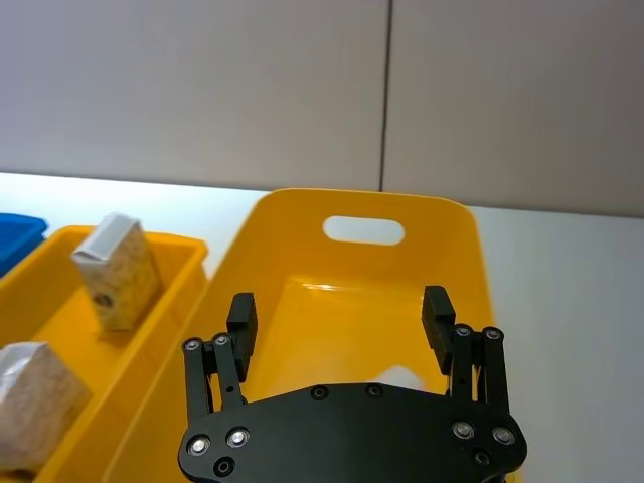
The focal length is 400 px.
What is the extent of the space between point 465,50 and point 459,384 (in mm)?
418

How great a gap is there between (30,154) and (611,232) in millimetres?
885

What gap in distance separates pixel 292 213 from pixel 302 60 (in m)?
0.208

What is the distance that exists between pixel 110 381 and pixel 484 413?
0.274 metres

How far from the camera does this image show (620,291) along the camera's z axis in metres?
0.439

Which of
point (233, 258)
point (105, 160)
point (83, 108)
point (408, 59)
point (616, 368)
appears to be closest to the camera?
point (233, 258)

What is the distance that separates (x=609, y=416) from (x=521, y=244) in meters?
0.226

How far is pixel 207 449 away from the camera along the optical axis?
4.19 inches

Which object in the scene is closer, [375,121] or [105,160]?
[375,121]

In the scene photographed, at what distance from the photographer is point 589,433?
1.067 ft

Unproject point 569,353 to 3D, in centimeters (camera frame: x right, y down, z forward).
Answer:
(24.0, 11.0, 38.3)

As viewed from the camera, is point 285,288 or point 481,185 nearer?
point 285,288

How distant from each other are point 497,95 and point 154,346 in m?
0.460

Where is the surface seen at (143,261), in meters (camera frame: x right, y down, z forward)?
(-0.183, 0.020, 0.401)

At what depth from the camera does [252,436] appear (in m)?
0.108

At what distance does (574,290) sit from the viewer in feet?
1.457

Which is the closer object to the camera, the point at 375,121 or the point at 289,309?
the point at 289,309

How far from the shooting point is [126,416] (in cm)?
30.8

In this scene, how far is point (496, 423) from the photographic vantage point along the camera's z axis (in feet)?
0.356

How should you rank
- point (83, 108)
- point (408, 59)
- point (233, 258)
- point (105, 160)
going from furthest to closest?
point (105, 160), point (83, 108), point (408, 59), point (233, 258)

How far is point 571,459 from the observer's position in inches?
12.24

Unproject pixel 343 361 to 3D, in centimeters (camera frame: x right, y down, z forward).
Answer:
(1.9, 11.4, 37.5)

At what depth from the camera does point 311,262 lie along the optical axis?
44.1 cm
